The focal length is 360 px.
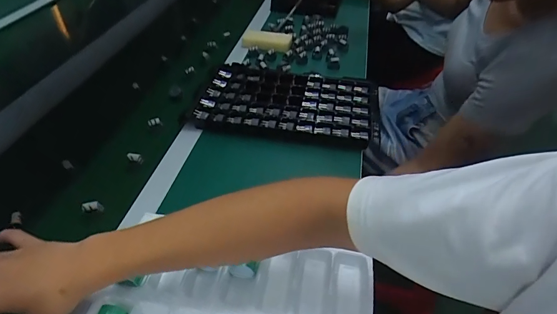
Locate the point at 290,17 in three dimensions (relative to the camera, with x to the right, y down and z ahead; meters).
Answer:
(0.033, -0.395, 1.034)

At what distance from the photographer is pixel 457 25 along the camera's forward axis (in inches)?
28.17

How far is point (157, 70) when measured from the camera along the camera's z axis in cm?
84.1

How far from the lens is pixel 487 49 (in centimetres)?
57.0

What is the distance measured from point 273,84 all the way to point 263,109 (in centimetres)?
9.9

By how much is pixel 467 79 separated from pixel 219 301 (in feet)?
1.758

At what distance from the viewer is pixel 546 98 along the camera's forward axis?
576 mm

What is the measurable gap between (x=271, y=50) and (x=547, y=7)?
0.551 m

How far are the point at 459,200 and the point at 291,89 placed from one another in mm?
514

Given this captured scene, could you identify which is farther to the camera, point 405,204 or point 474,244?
point 405,204

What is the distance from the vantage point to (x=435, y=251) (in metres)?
0.283

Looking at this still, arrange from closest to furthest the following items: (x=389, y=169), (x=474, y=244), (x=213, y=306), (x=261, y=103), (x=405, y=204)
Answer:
(x=474, y=244), (x=405, y=204), (x=213, y=306), (x=261, y=103), (x=389, y=169)

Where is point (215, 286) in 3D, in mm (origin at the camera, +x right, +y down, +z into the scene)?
(-76, 155, 434)

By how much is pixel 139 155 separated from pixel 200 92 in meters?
0.188

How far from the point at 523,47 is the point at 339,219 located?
422mm

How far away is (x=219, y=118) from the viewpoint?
26.47 inches

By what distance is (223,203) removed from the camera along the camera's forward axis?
36.2 cm

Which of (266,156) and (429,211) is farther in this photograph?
(266,156)

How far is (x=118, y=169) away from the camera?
2.024ft

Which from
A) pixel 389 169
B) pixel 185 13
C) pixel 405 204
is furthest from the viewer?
pixel 185 13

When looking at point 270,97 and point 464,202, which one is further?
point 270,97

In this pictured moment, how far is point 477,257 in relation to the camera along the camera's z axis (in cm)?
26.5

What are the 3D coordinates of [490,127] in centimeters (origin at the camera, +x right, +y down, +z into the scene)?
(35.5, -4.9, 60.8)
